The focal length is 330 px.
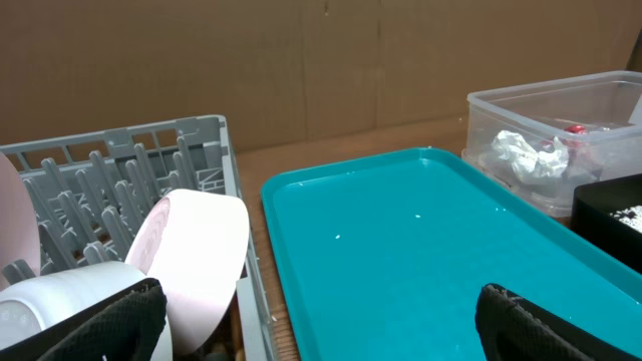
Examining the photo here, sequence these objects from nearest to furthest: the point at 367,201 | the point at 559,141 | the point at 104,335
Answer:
the point at 104,335, the point at 559,141, the point at 367,201

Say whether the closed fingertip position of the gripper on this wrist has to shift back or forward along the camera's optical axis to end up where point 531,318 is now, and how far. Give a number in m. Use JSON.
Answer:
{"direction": "back", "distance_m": 0.023}

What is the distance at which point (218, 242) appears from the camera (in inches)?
8.32

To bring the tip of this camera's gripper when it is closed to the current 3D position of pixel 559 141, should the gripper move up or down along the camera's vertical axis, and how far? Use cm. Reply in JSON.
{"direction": "up", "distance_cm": 7.6}

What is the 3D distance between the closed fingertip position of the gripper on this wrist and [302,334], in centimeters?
19.1

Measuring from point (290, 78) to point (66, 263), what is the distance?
0.411 m

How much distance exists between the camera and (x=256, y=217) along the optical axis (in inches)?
16.68

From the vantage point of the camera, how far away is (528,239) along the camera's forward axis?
35.0cm

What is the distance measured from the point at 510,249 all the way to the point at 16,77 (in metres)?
0.680

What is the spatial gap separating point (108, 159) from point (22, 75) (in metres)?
0.175

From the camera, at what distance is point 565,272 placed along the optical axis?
12.10 inches

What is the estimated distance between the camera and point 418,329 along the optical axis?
266 millimetres

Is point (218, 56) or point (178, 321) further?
point (218, 56)

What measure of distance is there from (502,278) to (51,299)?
33.8 cm

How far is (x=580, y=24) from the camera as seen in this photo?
0.692 m

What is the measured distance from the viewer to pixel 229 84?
0.545m

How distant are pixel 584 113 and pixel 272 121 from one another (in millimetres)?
546

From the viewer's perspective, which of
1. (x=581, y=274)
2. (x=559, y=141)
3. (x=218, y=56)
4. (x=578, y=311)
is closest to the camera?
(x=578, y=311)

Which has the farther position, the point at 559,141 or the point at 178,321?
the point at 559,141

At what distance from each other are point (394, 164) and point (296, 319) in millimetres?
310

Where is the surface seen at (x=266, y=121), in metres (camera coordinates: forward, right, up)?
(0.596, -0.101, 0.108)

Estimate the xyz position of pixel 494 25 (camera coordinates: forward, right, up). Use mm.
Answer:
(633, 338, 305)

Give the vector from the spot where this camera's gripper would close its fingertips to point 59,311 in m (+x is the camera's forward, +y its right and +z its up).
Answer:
(0.054, -0.121, -0.027)

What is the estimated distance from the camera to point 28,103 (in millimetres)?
478

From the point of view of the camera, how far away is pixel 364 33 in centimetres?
56.8

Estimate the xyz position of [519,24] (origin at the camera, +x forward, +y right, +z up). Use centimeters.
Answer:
(64.9, 39.7, 31.5)

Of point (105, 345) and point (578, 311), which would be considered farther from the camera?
point (578, 311)
